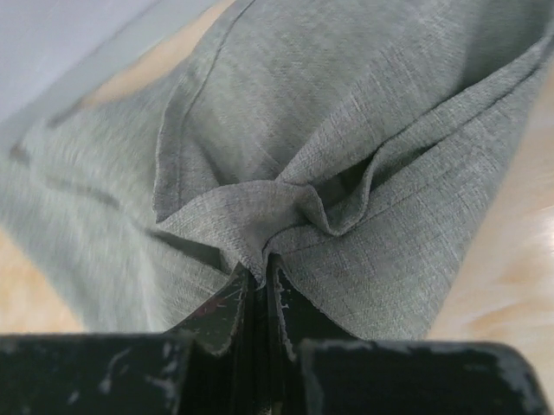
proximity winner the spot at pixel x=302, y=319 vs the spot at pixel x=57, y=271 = the spot at pixel x=302, y=319
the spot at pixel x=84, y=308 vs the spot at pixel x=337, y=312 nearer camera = the spot at pixel x=337, y=312
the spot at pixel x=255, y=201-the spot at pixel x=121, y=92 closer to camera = the spot at pixel x=255, y=201
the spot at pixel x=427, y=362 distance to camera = 32 mm
